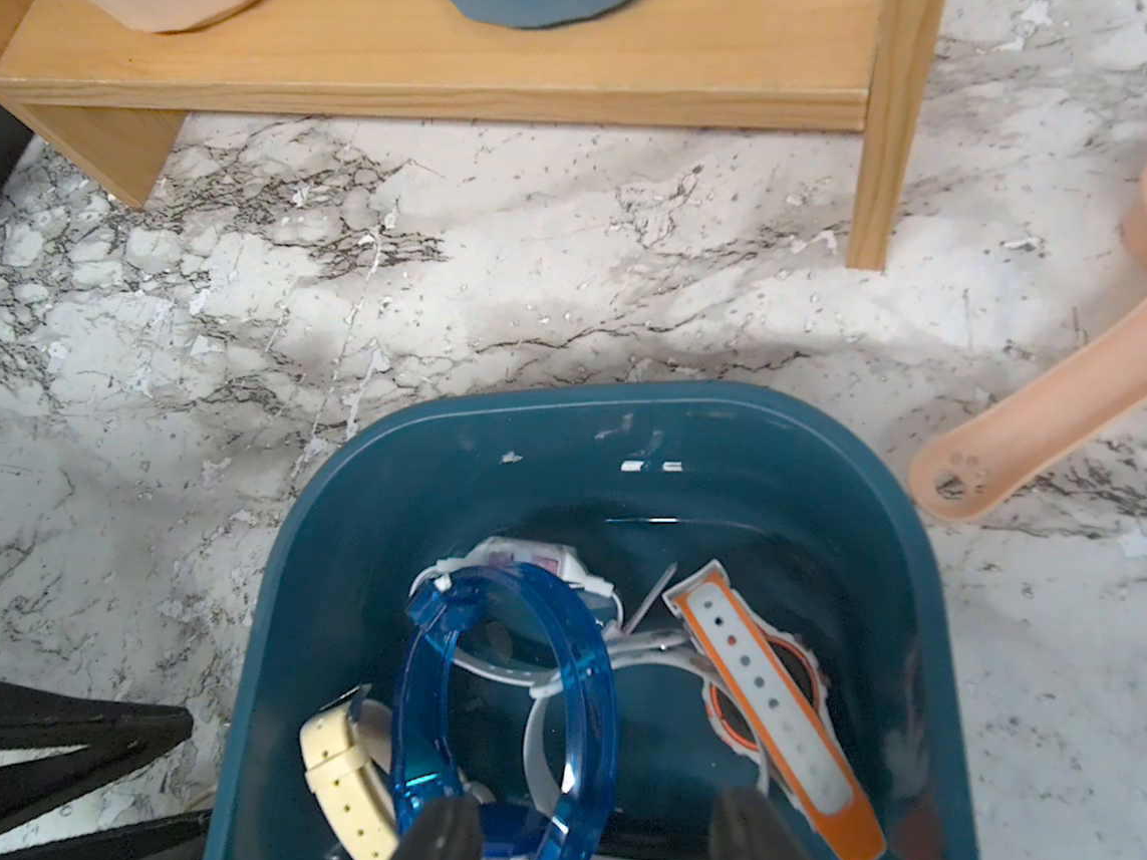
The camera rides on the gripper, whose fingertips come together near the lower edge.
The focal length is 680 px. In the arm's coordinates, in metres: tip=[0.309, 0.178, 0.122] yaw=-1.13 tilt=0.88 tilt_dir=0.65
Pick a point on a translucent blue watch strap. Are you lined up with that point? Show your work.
Translucent blue watch strap: pixel (539, 847)
Spot straight below the gripper: (669, 795)
Gap right in the picture ≈ -0.027 m
Gap up in the picture ≈ -0.010 m
Picture right, in the arm's axes = (cos(yaw), sin(yaw)) = (cos(-1.13), sin(-1.13)) = (0.427, -0.904)
Picture up, in the arm's axes = (-sin(yaw), cos(yaw)) = (0.904, 0.427)
Move = gap right * picture right + gap up * picture up = -0.027 * (0.427, -0.904) + (-0.010) * (0.904, 0.427) = (-0.021, 0.020) m
Goal = tip + move = (0.309, 0.178) + (-0.021, 0.020) = (0.288, 0.198) m
Length of the move = sqrt((-0.021)^2 + 0.020^2) = 0.029 m
Lined up (within 0.02 m)? 0.029 >= 0.02, so no
